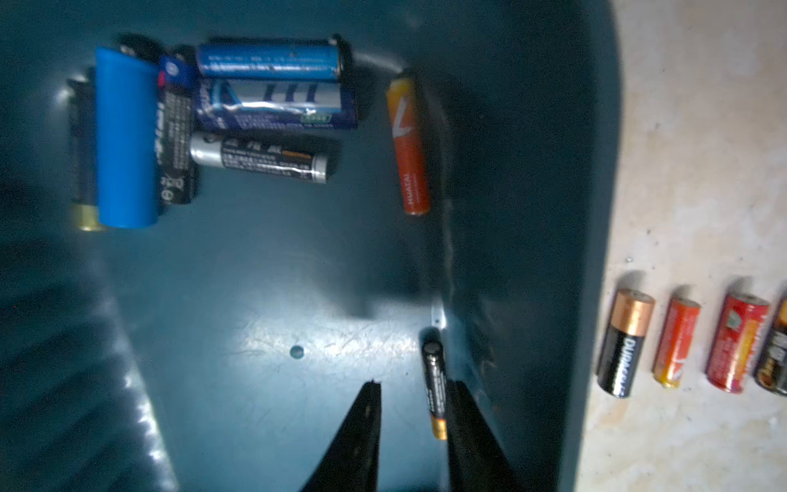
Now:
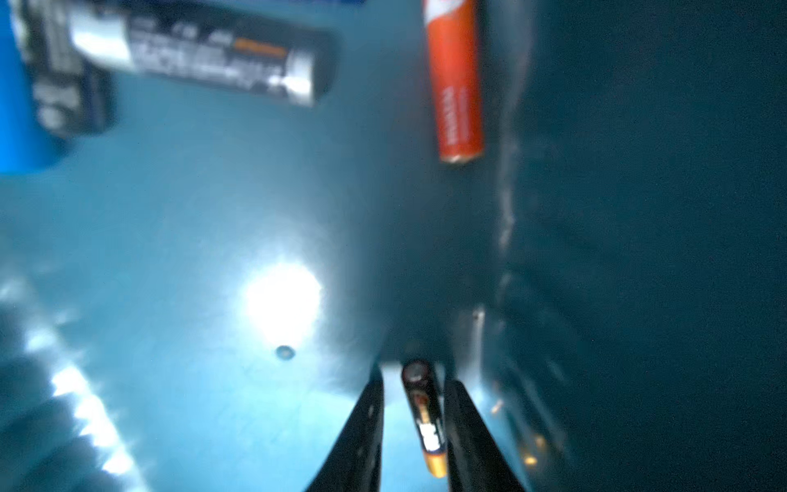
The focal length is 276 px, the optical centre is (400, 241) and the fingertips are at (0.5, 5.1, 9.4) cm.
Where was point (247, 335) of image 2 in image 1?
[269, 339]
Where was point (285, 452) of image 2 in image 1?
[291, 440]
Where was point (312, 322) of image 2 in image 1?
[318, 327]
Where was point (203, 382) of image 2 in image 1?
[233, 379]
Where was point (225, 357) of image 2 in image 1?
[251, 358]
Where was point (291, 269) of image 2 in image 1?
[304, 289]
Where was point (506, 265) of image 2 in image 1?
[451, 279]
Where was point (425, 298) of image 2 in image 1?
[398, 306]
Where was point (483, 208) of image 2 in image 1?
[433, 242]
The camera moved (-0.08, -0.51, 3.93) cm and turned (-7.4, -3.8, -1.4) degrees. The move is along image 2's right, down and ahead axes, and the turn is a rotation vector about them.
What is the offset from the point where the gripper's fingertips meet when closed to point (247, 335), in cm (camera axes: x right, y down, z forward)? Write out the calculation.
Same point in image 1: (269, 339)
Lens distortion: small
With the camera's turn undone = (269, 339) rotated by (7.4, 3.8, 1.4) degrees = (293, 296)
Parallax in x = 293 - 247 = 46 px
Pixels from centre = 293 - 400 = -107 px
Depth = (focal length * move right - pixels from centre * move ahead) / parallax = (276 * (-0.08) - (-107) * 3.93) / 46 = (-22.08 - (-420.51)) / 46 = 398.43 / 46 = 8.7 cm
Right of the camera ~ -4.8 cm
Down from the camera ~ 2.7 cm
Offset = (right, down, depth) - fingertips = (-4.8, 2.7, 8.7) - (0.5, 5.1, 9.4) = (-5.3, -2.4, -0.7) cm
Between the fingers? no
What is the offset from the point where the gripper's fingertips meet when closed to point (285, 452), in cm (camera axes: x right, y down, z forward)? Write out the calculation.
Same point in image 1: (291, 440)
Lens distortion: small
With the camera's turn undone = (291, 440) rotated by (7.4, 3.8, 1.4) degrees = (315, 384)
Parallax in y = 384 - 452 = -68 px
Pixels from centre = 384 - 241 = 143 px
Depth = (focal length * move down - pixels from centre * move ahead) / parallax = (276 * (-0.51) - 143 * 3.93) / (-68) = (-140.76 - 561.99) / (-68) = -702.75 / (-68) = 10.3 cm
Right of the camera ~ -4.3 cm
Down from the camera ~ 7.3 cm
Offset = (right, down, depth) - fingertips = (-4.3, 7.3, 10.3) - (0.5, 5.1, 9.4) = (-4.8, 2.2, 0.9) cm
Between the fingers? no
